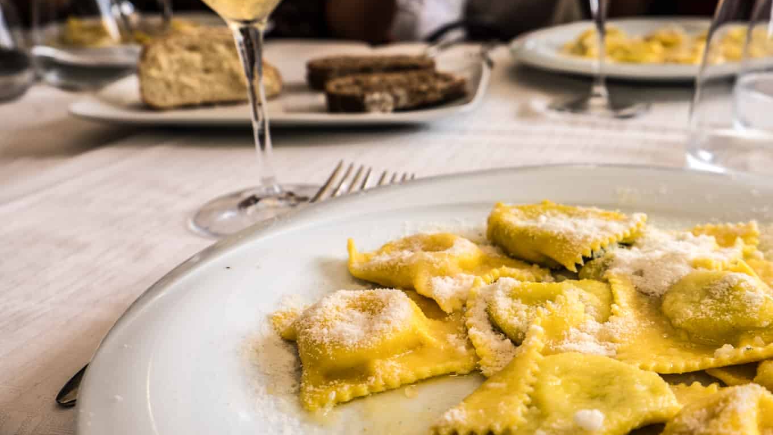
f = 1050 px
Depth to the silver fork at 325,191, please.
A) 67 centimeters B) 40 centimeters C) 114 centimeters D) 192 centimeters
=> B
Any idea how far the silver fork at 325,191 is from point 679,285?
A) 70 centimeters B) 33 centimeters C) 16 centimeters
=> C
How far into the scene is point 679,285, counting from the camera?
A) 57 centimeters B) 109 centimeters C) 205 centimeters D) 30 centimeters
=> D
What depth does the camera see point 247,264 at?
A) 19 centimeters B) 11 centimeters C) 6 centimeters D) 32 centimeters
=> D
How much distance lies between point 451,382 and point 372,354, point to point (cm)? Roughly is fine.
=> 2 centimeters
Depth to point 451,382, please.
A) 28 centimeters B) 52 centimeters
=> A
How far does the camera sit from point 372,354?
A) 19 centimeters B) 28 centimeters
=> B
